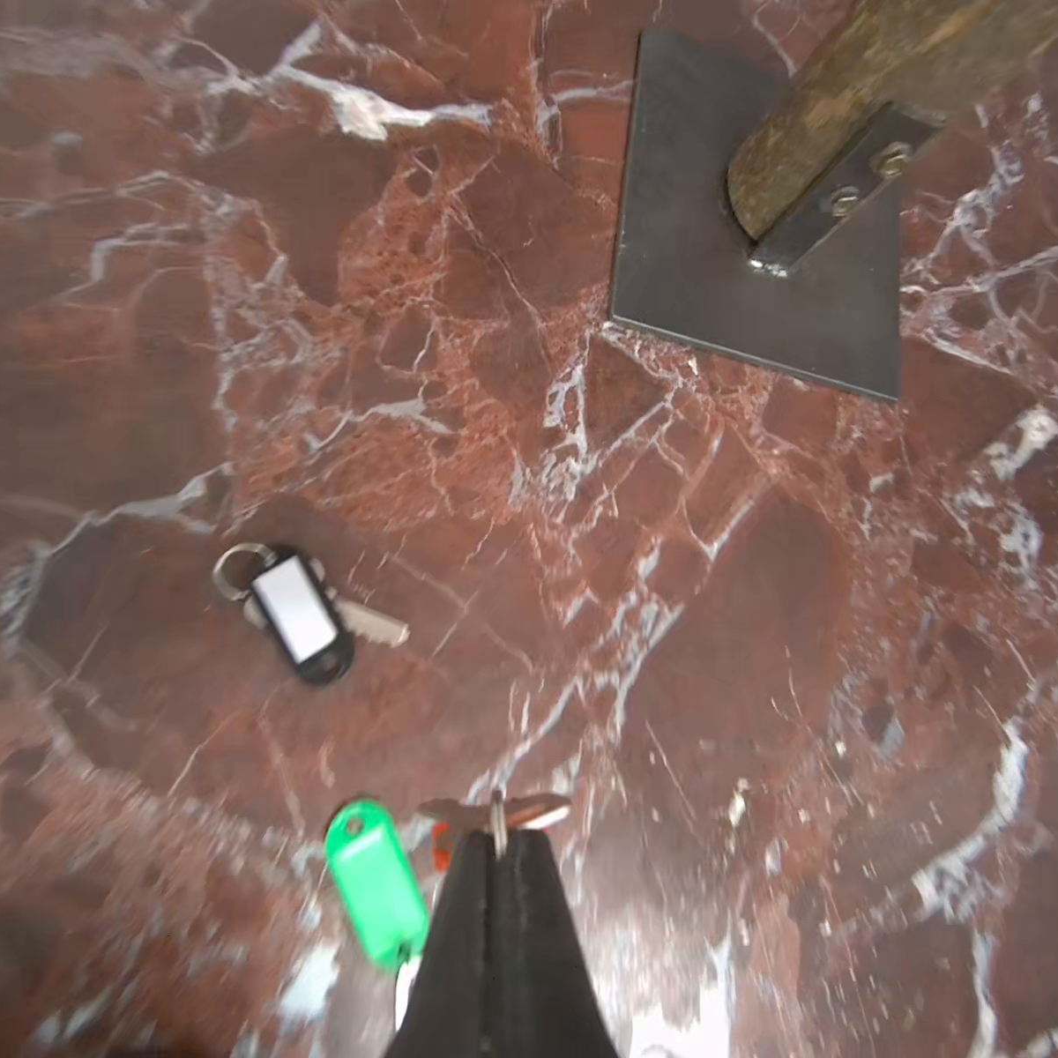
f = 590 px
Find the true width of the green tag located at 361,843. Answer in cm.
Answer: 2.2
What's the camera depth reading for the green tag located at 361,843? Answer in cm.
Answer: 19.2
